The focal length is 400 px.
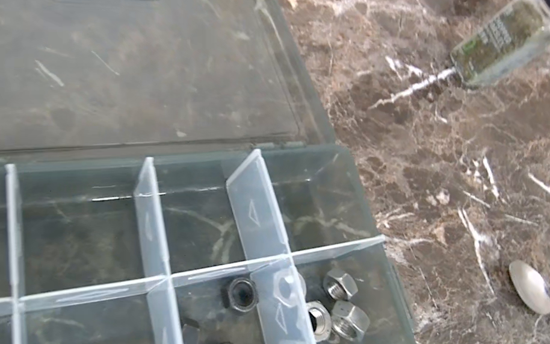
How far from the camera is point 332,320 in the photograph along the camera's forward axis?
28.9 centimetres

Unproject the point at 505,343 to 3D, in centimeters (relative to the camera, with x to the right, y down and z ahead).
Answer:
(17.8, 12.9, 36.8)

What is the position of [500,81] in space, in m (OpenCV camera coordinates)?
(0.243, -0.094, 0.516)

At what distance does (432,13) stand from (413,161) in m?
0.20

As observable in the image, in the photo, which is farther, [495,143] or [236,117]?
[495,143]

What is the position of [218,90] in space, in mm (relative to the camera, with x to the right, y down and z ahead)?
(-48, -63, 332)

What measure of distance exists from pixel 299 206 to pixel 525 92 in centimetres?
34.7

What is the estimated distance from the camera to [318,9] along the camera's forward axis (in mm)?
428

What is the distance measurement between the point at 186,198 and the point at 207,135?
54mm

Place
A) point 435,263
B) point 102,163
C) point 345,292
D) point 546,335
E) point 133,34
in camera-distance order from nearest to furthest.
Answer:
point 102,163, point 345,292, point 133,34, point 435,263, point 546,335

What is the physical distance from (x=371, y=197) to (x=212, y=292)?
164 mm

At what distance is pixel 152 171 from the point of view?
21.7 cm

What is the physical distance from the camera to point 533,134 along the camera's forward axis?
1.643 ft

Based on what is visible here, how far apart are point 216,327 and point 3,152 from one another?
17.4 cm

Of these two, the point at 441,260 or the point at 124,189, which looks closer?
the point at 124,189

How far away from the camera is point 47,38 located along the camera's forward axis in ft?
0.91

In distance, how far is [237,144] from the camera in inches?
12.61

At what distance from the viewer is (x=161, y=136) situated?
0.956ft

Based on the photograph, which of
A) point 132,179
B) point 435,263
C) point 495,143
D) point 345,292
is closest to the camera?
point 132,179

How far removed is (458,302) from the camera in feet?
1.19

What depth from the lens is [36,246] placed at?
0.727 feet

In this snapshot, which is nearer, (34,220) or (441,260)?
(34,220)

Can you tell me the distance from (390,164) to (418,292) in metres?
0.10
